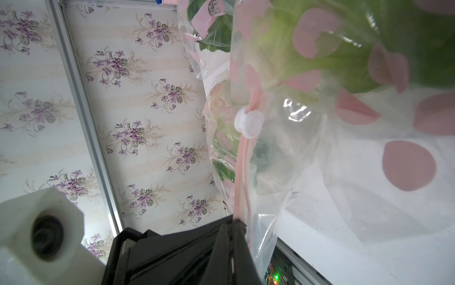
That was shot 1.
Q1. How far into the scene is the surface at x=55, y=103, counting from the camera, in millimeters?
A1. 492mm.

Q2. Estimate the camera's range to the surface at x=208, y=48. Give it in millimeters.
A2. 279mm.

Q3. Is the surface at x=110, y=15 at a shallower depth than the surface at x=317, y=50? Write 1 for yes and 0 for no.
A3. 0

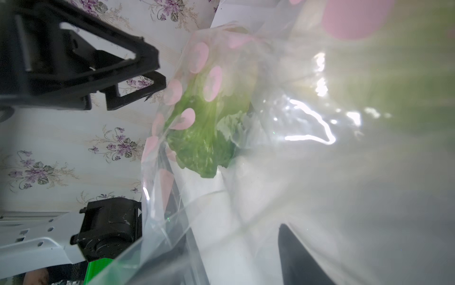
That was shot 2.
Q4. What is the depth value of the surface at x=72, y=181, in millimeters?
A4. 509mm.

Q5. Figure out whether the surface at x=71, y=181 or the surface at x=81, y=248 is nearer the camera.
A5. The surface at x=81, y=248.

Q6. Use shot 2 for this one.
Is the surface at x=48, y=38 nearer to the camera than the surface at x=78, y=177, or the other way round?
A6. The surface at x=48, y=38.

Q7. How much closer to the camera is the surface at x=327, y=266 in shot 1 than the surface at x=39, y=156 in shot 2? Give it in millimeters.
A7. 216mm.

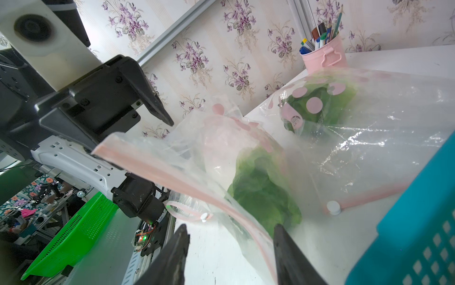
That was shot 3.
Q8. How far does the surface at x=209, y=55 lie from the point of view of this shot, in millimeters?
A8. 640mm.

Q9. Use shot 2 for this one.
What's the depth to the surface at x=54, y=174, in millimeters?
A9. 481mm.

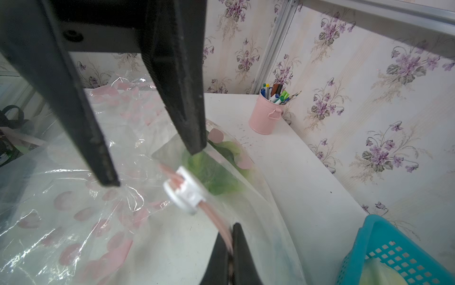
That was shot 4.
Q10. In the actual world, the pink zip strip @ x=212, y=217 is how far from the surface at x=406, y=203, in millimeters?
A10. 567mm.

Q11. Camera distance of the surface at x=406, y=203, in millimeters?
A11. 400mm.

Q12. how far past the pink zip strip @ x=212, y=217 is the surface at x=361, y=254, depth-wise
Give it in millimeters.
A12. 149mm.

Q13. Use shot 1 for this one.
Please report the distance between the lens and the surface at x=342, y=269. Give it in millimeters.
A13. 213mm.

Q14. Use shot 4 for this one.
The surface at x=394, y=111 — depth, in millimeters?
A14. 405mm.

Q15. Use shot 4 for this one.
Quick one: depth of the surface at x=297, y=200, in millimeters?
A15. 400mm.

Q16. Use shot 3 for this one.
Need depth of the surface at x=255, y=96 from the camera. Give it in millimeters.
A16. 728mm.

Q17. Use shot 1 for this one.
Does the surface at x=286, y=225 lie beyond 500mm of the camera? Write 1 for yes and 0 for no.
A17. 0

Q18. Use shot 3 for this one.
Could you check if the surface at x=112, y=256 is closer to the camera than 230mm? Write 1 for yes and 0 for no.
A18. 0

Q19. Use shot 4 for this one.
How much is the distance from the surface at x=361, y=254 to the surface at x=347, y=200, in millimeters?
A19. 262mm.

